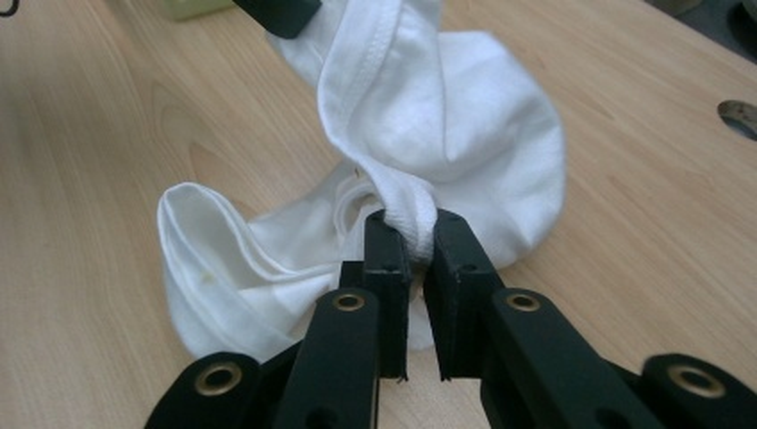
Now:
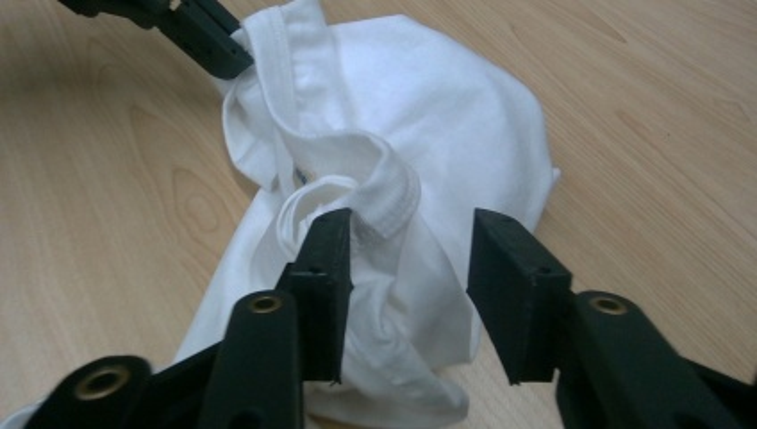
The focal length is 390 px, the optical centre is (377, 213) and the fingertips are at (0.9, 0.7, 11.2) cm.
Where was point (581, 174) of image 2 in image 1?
[581, 227]
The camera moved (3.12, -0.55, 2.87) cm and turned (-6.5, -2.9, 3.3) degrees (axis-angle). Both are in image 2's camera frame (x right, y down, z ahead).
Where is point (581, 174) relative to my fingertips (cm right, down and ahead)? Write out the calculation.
In image 1: (581, 227)
Lens distortion: small
Corrected for the turn = (581, 227) rotated by (6.5, 2.9, -3.3) degrees = (607, 170)
Shift in x = 607 − 581 = 26 px
Pixels from centre = 607 − 377 = 230 px
Depth = (focal length × move right − pixels from centre × move ahead) / shift = (390 × 3.12 − 230 × 2.87) / 26 = (1216.8 − 660.1) / 26 = 556.7 / 26 = 21.4 cm
Right of the camera = (x − centre x) × depth / focal length = (581 − 377) × 21.4 / 390 = 11.2 cm
Down from the camera = (y − centre y) × depth / focal length = (174 − 213) × 21.4 / 390 = -2.1 cm
From the fingertips = (right, down, depth) − fingertips = (11.2, -2.1, 21.4) − (0.9, 0.7, 11.2) = (10.3, -2.8, 10.2) cm
Would closing now pinch that exact spot? no
